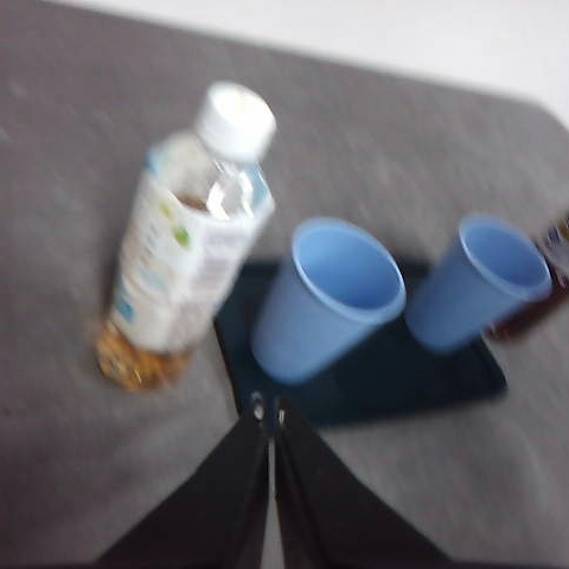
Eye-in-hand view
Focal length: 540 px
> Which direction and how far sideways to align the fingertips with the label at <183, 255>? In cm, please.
4.5 left
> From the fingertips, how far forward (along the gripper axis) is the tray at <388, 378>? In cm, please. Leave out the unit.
29.5
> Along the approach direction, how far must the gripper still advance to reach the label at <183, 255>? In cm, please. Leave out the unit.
14.7
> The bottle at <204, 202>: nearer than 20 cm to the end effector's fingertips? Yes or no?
yes
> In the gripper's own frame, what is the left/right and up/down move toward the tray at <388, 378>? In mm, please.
98 right; 164 down
